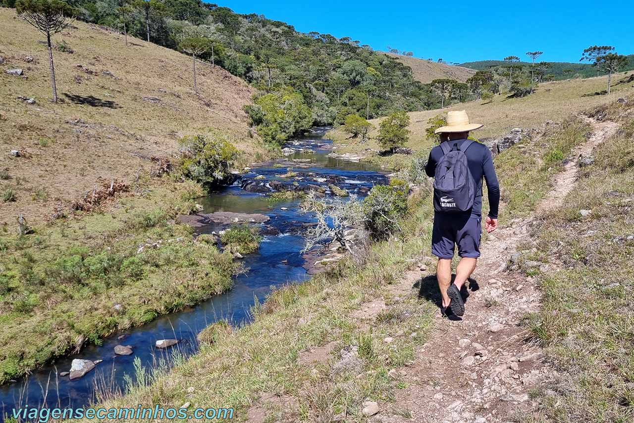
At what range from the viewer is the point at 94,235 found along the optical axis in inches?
665

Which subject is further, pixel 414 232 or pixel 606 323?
pixel 414 232

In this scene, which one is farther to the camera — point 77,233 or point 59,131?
point 59,131

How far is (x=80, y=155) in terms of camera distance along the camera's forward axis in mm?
27844

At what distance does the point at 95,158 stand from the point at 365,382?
1196 inches

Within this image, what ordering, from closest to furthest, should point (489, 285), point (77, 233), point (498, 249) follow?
point (489, 285)
point (498, 249)
point (77, 233)

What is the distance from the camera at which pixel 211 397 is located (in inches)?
190

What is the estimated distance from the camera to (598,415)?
2971 millimetres

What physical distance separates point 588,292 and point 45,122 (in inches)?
1530

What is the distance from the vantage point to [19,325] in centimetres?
1052

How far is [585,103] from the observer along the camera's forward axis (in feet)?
142

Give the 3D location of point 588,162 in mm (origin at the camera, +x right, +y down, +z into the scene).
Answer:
(9224, -1668, 12414)

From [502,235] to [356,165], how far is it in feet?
120

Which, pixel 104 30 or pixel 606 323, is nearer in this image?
pixel 606 323

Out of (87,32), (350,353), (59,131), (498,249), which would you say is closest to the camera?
(350,353)

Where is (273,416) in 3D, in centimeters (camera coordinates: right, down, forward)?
(-49, 230, 410)

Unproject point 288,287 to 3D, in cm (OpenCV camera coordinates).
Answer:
(-96, 257, 1236)

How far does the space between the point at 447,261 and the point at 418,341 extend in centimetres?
117

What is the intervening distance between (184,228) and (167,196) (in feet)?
21.3

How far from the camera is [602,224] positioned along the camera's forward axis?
661cm

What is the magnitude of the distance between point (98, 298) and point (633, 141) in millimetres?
18516

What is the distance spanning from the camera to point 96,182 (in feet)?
78.2

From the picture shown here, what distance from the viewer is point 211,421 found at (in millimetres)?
4285
